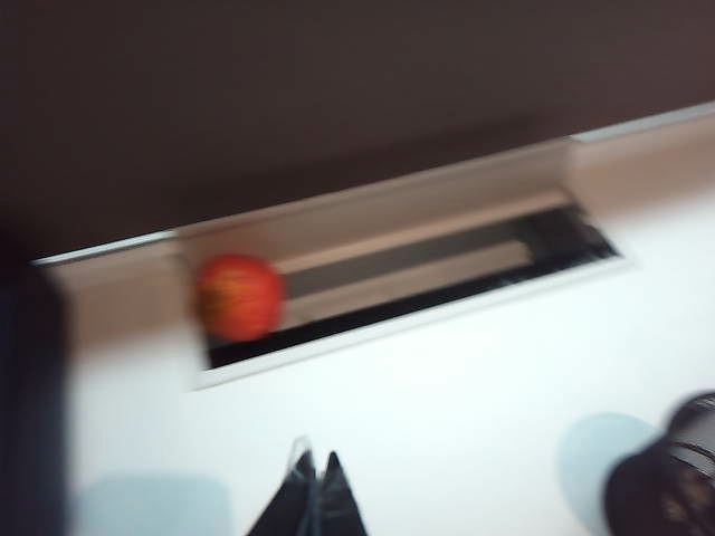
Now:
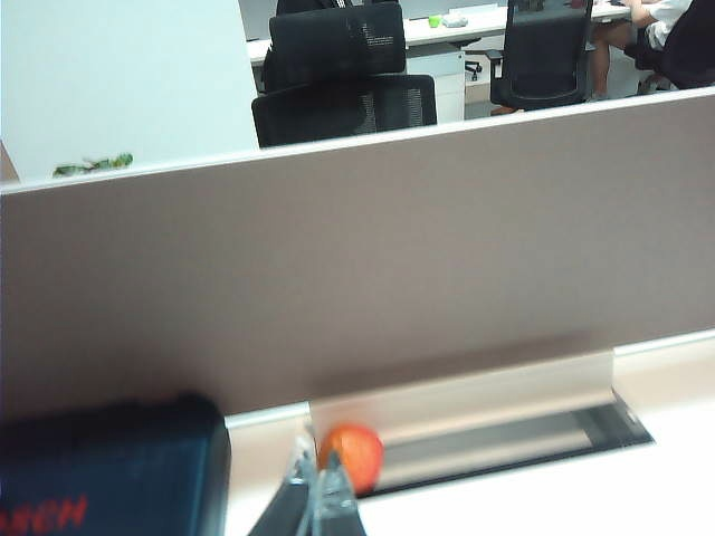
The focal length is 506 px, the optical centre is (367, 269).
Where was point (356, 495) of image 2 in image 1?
[246, 344]
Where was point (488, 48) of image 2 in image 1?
out of view
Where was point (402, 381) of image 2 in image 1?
[301, 194]
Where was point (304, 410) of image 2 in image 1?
[168, 238]
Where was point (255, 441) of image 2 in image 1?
[101, 284]
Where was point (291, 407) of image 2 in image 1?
[143, 237]
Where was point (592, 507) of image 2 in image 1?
[537, 333]
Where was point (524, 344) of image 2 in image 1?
[461, 137]
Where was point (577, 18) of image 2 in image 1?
out of view
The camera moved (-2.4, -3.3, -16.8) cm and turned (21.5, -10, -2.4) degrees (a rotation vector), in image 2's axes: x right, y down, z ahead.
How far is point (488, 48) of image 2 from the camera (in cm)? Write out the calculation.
In image 1: out of view, so can't triangulate
Depth by eye ~ 378.0 cm
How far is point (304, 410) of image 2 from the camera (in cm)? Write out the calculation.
In image 1: (168, 238)
Lens distortion: small
Without the rotation = (168, 238) rotated by (-21.5, 10, 2.4) degrees = (256, 424)
Parallax in x = 256 - 304 = -48 px
Pixels from centre = 256 - 367 = -111 px
Depth = (focal length * move right - pixels from centre * move ahead) / parallax = (506 * (-2.4) - (-111) * (-16.8)) / (-48) = (-1214.4 - 1864.8) / (-48) = -3079.2 / (-48) = 64.1 cm
